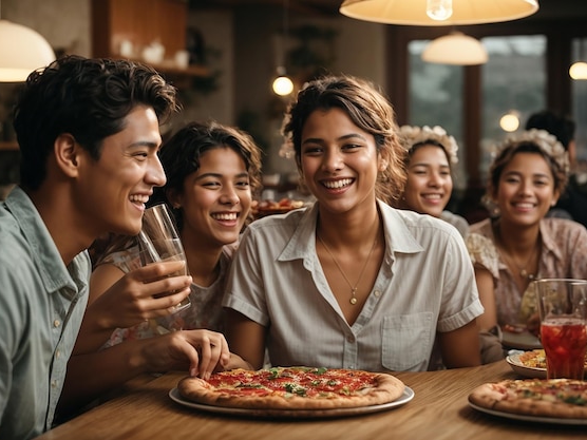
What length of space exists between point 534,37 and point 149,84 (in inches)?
354

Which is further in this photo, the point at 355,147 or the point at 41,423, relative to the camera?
the point at 355,147

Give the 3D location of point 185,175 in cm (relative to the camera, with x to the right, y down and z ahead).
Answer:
(-34, -14, 299)

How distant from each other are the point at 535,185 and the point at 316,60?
269 inches

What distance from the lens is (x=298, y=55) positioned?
10500 millimetres

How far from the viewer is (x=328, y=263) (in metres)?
2.76

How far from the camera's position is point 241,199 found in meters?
3.01

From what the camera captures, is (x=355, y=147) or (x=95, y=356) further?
(x=355, y=147)

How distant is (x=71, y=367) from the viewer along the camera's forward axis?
233 cm

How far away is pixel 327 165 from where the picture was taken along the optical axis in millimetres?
2697

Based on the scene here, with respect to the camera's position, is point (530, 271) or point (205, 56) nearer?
point (530, 271)

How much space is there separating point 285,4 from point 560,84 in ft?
10.2

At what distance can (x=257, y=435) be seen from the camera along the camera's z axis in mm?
1741

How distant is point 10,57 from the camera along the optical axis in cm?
398

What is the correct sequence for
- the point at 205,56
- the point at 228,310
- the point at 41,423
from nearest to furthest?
1. the point at 41,423
2. the point at 228,310
3. the point at 205,56

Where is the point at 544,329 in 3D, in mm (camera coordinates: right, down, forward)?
(534, 234, 2039)

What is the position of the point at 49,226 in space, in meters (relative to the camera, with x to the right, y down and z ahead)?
(-0.51, 0.01, 2.00)

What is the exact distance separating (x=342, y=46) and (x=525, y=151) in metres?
6.83

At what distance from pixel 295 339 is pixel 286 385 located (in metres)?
0.67

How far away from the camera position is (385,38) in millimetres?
10665

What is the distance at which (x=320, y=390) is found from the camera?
195cm

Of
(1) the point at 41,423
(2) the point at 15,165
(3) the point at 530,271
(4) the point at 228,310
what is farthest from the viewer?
(2) the point at 15,165

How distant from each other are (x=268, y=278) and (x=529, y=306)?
1.01m
